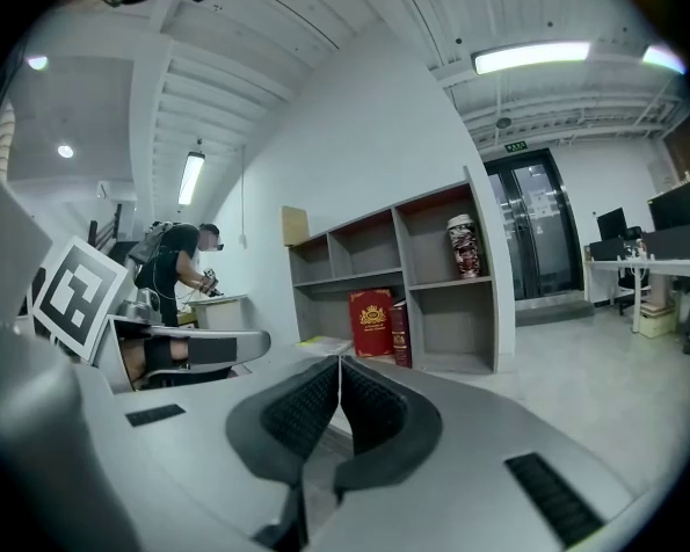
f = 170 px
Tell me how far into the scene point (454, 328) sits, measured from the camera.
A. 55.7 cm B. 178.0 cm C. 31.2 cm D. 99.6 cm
A

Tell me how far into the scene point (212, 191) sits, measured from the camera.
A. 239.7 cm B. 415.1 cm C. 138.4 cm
A

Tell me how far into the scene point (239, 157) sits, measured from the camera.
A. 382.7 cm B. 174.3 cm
B

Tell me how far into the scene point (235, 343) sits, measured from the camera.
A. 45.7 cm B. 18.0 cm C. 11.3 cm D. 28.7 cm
C

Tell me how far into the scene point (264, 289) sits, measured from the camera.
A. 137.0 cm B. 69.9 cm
A

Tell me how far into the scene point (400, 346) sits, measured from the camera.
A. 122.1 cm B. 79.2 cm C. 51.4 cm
C

